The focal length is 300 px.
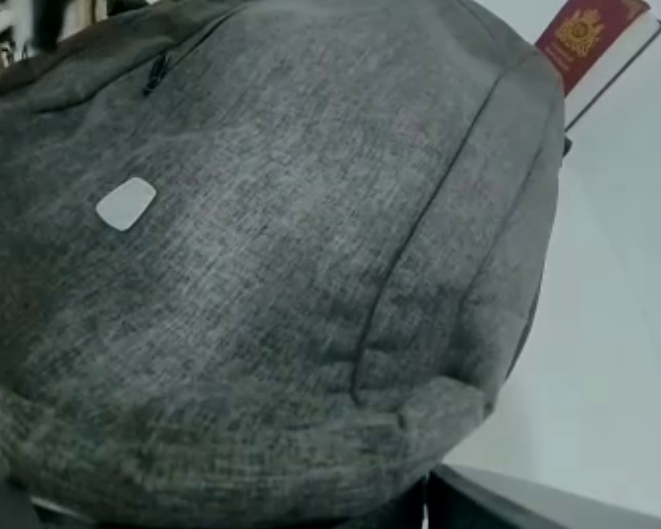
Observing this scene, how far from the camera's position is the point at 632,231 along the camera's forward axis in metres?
0.21

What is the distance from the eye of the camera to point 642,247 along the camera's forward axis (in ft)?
0.65

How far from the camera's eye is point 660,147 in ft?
0.61

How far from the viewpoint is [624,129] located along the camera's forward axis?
233mm

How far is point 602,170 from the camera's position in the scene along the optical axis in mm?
263

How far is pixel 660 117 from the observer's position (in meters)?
0.18

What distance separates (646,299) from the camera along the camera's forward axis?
0.18m
